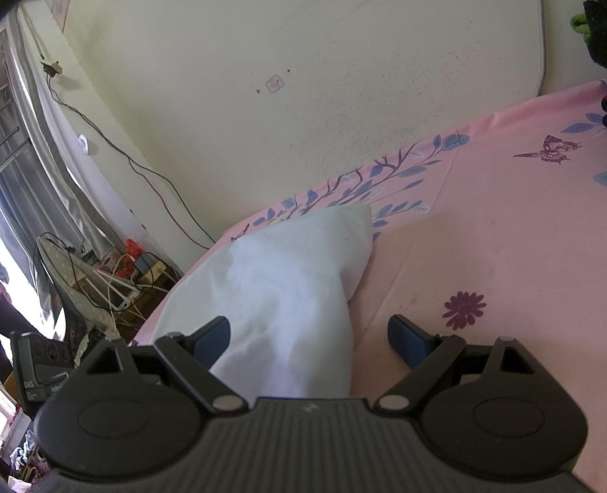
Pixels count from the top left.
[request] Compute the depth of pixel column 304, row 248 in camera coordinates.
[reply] 7.5 in.
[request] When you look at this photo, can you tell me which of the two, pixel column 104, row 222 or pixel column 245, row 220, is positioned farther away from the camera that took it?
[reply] Pixel column 104, row 222.
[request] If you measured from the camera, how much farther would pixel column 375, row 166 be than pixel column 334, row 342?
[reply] 11.7 in.
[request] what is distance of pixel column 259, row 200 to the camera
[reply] 25.7 in.
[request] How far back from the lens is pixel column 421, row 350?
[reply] 3.9 in.
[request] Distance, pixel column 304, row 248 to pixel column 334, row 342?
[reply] 2.9 in.
